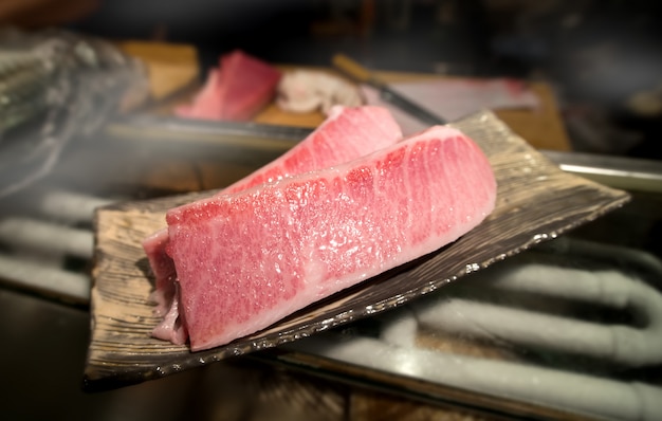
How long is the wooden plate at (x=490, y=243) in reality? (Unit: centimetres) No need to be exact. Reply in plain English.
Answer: The actual length of the wooden plate at (x=490, y=243) is close to 31 centimetres.
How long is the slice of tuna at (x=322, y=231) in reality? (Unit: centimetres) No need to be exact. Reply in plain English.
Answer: The actual length of the slice of tuna at (x=322, y=231) is close to 18 centimetres.
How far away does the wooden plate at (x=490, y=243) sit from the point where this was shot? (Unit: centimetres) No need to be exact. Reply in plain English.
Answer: The camera sees the wooden plate at (x=490, y=243) at a depth of 30 centimetres.
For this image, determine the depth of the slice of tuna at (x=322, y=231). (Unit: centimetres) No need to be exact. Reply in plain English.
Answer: The distance between the lens and the slice of tuna at (x=322, y=231) is 29 centimetres.
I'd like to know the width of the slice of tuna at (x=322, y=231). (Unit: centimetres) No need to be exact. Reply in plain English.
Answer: Width-wise, the slice of tuna at (x=322, y=231) comes in at 6 centimetres.
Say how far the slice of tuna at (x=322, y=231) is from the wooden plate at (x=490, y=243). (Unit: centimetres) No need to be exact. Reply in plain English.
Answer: Taking depth into account, the slice of tuna at (x=322, y=231) and the wooden plate at (x=490, y=243) are 10 centimetres apart.
